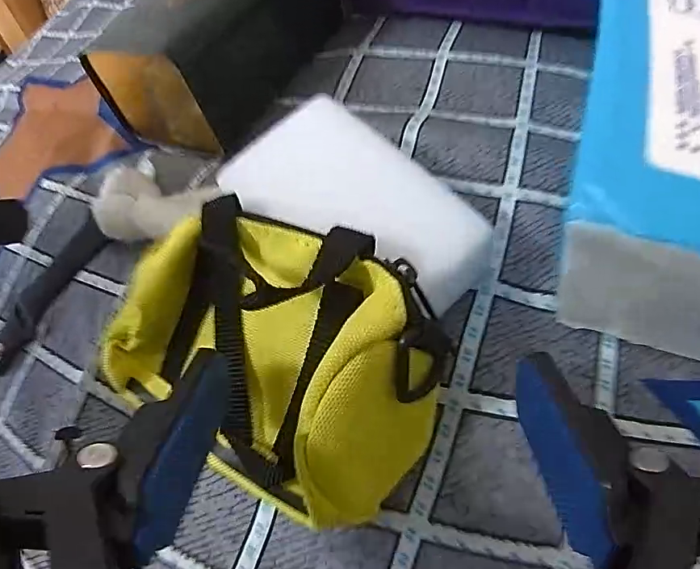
With the surface at (547, 499) as zero, what's the depth of the surface at (403, 60)? (Unit: centimetres)
10.2 cm
How far away does the surface at (479, 49) sit from the point where this was shot? (Unit: centimetres)
21.3 cm
How far away from the viewer does the surface at (210, 425) sit? (Unit: centimetres)
10.2 cm
What is the depth value of the surface at (71, 141)? (Unit: centimetres)
25.3 cm
What is the depth value of the surface at (666, 188)? (Unit: centimetres)
9.6 cm
How far does the surface at (651, 271) lie from the point of view of this shot? (Unit: centimetres)
10.1 cm
How far does the surface at (479, 49) sit from the surface at (666, 188)? (Unit: centimetres)
14.9 cm
